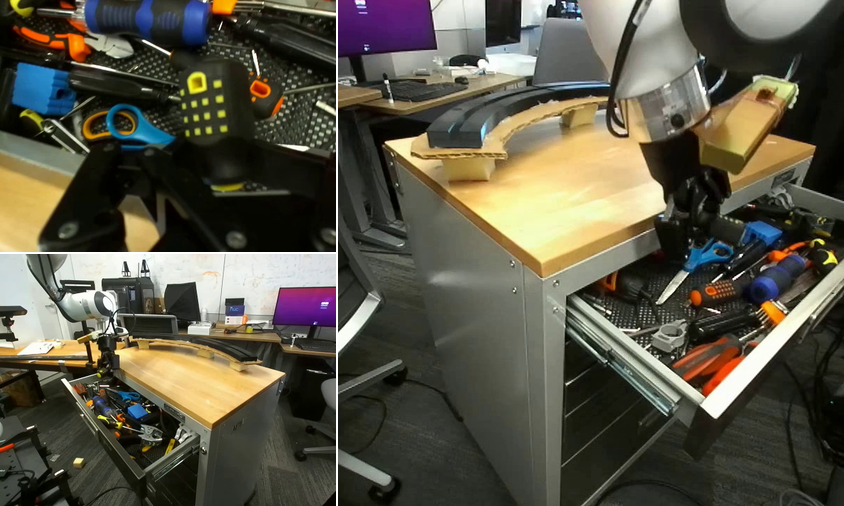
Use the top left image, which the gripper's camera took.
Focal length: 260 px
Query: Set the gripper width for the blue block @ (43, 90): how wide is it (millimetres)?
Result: 49 millimeters
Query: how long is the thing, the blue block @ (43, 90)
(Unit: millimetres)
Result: 71 millimeters
